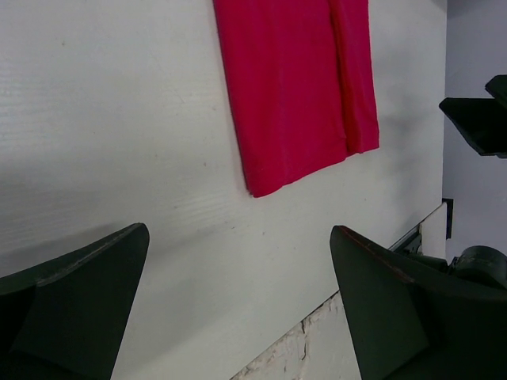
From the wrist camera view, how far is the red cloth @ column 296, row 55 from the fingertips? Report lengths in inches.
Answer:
7.4 inches
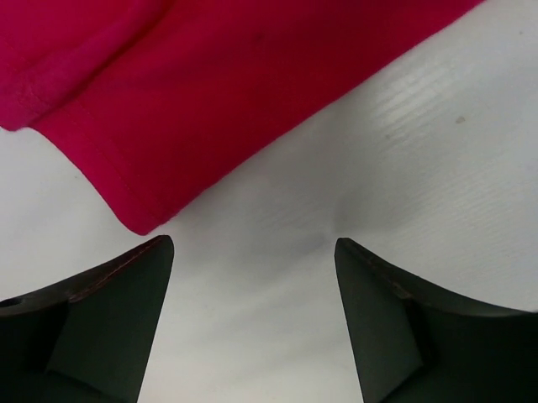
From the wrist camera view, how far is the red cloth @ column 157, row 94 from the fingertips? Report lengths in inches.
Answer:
2.9 inches
